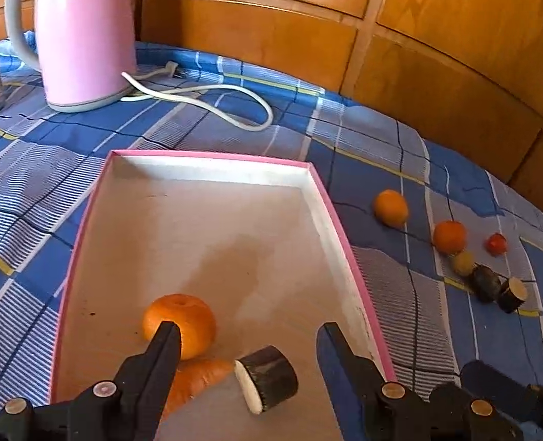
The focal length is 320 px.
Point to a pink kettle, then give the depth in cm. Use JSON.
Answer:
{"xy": [81, 27], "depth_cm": 27.9}

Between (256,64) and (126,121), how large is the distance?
25.0 cm

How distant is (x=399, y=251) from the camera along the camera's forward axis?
290 mm

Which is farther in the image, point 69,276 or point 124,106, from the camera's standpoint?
point 124,106

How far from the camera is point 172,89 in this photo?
41.1 centimetres

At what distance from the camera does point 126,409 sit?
6.5 cm

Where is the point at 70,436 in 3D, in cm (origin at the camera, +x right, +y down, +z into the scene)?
(-4.6, 4.9, 4.9)

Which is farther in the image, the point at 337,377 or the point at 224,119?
the point at 224,119

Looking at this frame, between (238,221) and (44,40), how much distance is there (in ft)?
1.149

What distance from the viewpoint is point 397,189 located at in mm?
367

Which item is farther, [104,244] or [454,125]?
[454,125]

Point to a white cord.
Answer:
(220,99)

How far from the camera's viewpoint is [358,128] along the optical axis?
0.437m

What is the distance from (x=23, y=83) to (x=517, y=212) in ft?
2.992

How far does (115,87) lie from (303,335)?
383 millimetres

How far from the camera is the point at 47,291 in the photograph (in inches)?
6.90

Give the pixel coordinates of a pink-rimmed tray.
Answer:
(332, 206)

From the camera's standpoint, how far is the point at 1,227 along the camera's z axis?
7.80 inches

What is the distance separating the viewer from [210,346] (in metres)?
0.163

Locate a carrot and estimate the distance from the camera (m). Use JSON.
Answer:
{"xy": [199, 380], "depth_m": 0.146}

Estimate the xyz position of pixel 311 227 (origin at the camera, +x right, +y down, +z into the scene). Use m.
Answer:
(0.035, 0.006, 0.273)
